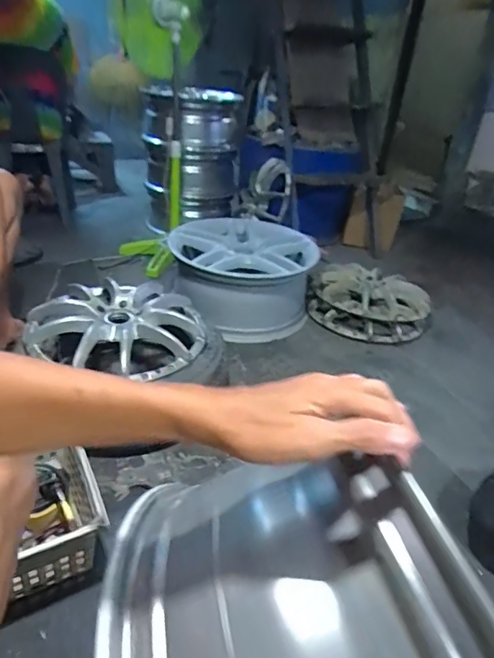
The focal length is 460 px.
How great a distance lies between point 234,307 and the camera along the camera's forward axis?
150.3cm

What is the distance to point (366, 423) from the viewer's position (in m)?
0.29

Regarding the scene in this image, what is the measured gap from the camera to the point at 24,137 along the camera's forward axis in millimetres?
2244

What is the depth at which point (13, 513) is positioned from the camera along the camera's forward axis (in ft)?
1.40

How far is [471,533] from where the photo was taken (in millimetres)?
901

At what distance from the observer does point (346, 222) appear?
2.32 metres

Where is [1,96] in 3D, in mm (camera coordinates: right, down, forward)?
(-988, -936, 1849)

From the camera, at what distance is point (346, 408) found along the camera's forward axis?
31.3cm

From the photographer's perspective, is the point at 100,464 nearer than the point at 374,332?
Yes

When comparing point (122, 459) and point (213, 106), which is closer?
point (122, 459)

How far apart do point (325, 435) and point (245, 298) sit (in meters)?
1.24

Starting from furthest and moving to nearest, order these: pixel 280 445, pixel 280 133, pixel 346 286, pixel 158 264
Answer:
1. pixel 280 133
2. pixel 158 264
3. pixel 346 286
4. pixel 280 445

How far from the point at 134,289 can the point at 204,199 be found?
116.6 centimetres

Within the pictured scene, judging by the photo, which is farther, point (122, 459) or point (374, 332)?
point (374, 332)

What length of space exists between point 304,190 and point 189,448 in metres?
1.36

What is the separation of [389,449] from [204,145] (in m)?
2.11

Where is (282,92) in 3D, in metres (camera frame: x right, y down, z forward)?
(0.175, -1.162, 2.260)

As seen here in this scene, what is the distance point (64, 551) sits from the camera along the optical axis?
0.74 m

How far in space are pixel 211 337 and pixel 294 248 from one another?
2.019 ft

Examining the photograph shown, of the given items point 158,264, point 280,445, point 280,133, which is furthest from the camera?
point 280,133

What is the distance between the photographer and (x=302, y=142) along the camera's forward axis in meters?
2.13

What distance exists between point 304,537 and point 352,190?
6.798 feet

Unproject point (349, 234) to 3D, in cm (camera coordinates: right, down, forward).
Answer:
(51.3, -47.4, 230.2)
